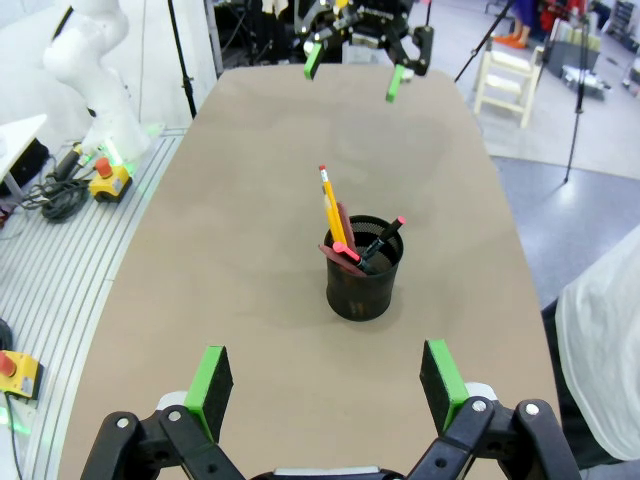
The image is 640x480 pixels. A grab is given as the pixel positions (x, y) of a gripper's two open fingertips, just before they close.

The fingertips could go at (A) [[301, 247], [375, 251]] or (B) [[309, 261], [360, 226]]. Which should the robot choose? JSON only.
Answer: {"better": "B", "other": "finger_hits_object"}

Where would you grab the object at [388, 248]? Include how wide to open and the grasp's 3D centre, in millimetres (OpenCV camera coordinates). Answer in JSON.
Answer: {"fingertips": [[315, 267], [359, 226]], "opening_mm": 74, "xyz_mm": [20, -4, 393]}

